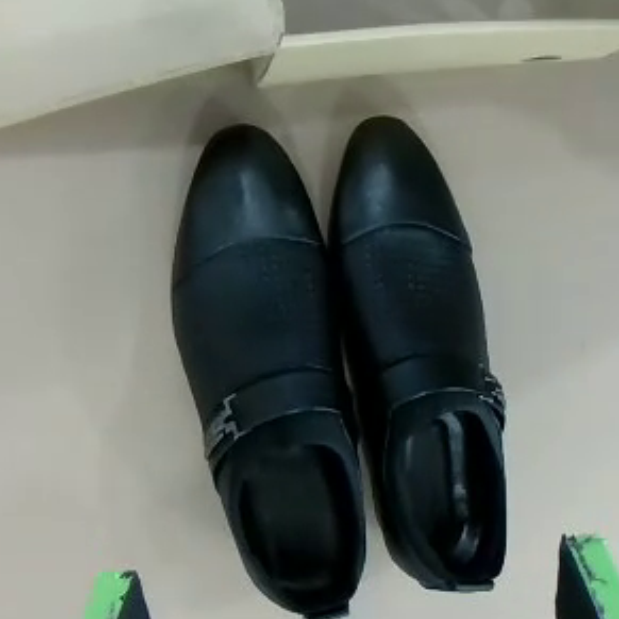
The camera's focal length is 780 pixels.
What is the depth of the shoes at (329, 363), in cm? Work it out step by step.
True span ≈ 16.2 cm
Edge pixels: (194, 393), (483, 331)
Apparent span = sqrt((483 - 194)^2 + (393 - 331)^2) = 296 px
Depth = focal length * true span / apparent span = 780 * 16.2 / 296 = 42.7 cm
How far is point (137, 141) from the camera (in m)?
0.428
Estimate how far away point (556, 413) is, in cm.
50.8
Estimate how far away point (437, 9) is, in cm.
45.4
